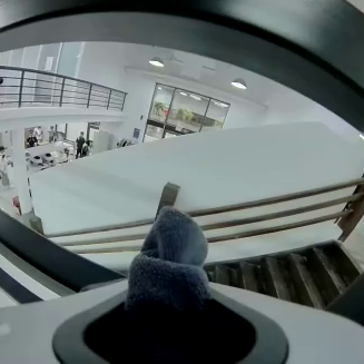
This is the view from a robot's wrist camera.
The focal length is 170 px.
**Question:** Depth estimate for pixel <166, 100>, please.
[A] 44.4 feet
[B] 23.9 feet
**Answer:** [B] 23.9 feet

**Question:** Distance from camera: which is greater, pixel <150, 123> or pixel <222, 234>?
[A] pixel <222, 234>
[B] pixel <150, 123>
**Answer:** [B] pixel <150, 123>

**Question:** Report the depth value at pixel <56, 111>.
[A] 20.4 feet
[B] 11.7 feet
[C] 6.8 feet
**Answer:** [B] 11.7 feet

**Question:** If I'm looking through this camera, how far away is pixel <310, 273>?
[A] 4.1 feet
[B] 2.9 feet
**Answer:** [A] 4.1 feet

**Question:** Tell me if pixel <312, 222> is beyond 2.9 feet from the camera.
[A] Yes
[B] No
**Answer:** [A] Yes

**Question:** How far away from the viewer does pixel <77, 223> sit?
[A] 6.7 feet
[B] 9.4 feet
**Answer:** [A] 6.7 feet

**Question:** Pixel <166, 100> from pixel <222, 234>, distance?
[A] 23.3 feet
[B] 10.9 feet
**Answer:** [A] 23.3 feet

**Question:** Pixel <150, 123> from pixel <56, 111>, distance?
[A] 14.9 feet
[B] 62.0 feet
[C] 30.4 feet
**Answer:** [A] 14.9 feet

